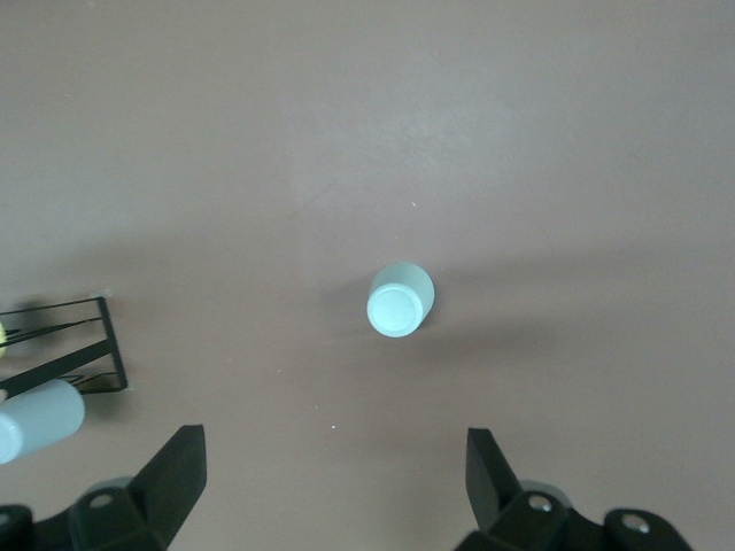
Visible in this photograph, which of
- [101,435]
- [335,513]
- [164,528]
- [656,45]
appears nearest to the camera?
[164,528]

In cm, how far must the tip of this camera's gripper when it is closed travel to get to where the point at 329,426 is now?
43.0

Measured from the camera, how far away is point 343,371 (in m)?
0.553

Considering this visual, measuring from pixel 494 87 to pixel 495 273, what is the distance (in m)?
0.200

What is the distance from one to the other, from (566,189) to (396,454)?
0.374 m

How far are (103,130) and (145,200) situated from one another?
0.099 meters

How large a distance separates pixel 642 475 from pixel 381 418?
31.1cm

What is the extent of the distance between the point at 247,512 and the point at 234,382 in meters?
0.192

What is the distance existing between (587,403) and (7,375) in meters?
0.787

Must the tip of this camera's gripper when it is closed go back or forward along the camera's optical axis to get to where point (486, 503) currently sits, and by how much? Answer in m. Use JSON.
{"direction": "back", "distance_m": 0.040}

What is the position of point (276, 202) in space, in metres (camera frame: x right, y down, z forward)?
(-0.112, -0.089, 0.529)

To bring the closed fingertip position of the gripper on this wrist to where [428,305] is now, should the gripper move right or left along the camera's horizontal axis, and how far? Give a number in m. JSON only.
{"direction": "right", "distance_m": 0.075}

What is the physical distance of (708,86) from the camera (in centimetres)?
43.4

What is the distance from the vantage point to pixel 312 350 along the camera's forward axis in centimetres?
55.6

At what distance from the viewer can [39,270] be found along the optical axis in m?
0.601

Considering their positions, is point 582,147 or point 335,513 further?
point 335,513

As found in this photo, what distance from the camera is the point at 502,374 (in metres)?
0.521

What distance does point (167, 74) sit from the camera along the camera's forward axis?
52.2 cm

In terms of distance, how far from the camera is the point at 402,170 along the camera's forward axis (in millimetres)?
498

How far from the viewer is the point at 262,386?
1.890ft

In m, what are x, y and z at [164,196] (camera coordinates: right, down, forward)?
(-0.256, -0.100, 0.551)

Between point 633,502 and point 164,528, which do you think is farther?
point 633,502

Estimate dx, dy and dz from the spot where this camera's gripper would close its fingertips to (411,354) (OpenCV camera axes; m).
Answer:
(0.060, 0.033, 0.371)

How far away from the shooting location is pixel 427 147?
48.9 centimetres

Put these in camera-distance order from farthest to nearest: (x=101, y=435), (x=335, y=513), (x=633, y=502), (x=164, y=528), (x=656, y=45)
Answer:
(x=101, y=435) → (x=335, y=513) → (x=633, y=502) → (x=656, y=45) → (x=164, y=528)

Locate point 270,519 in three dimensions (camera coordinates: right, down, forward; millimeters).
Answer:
(-138, 335, 611)

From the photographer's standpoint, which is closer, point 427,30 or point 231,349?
point 427,30
